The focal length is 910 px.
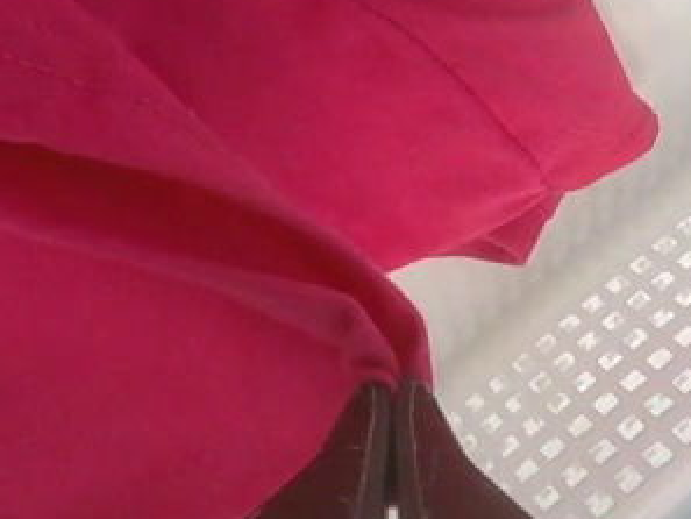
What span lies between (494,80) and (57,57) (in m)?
0.118

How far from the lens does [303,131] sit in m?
0.243

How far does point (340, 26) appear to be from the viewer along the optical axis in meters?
0.229

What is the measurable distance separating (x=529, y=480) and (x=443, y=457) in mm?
172

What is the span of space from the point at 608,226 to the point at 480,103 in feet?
0.334

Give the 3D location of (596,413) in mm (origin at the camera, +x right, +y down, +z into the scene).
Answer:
(77, 46, 270)

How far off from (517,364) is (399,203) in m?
0.088

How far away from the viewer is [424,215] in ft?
0.862

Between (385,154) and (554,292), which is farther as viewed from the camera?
(554,292)

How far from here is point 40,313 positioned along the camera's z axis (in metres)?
0.214

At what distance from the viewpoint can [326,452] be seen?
0.110 meters

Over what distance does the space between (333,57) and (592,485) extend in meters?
0.137

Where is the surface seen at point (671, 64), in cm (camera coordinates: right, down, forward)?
(10.8, -6.5, 29.5)

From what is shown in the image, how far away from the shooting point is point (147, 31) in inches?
8.53

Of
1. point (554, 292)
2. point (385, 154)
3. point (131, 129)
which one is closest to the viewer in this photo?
point (131, 129)

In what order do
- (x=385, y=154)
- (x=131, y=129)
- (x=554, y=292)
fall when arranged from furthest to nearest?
(x=554, y=292)
(x=385, y=154)
(x=131, y=129)

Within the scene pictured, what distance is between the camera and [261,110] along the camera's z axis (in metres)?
0.236

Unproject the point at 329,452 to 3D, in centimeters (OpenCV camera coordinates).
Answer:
(-0.2, 2.3, 11.0)

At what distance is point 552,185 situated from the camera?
0.263 m

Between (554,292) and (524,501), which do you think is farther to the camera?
(554,292)

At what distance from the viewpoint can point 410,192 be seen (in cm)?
25.7

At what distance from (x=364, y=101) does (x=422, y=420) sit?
0.442 ft
